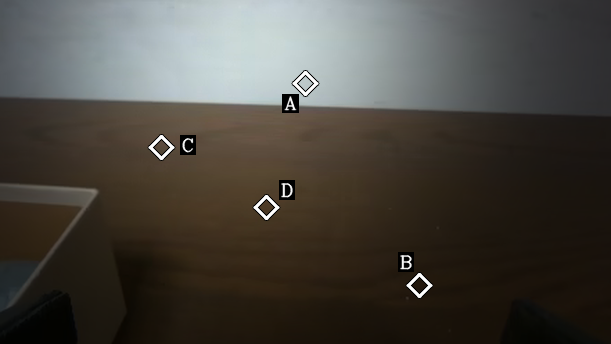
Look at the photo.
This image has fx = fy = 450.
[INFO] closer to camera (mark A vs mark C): mark C
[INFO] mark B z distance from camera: 34.2 cm
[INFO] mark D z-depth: 41.7 cm
